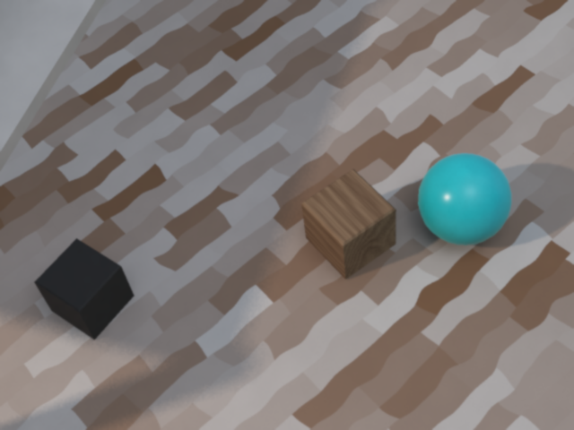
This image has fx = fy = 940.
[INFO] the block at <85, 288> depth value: 45.1 cm
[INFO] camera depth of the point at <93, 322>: 46.0 cm
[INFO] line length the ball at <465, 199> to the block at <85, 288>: 18.7 cm
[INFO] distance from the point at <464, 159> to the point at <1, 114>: 27.3 cm
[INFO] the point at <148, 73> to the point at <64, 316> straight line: 17.3 cm
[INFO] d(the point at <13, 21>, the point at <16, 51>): 2.9 cm
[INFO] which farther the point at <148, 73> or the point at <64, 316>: the point at <148, 73>
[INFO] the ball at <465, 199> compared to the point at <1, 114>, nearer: the ball at <465, 199>
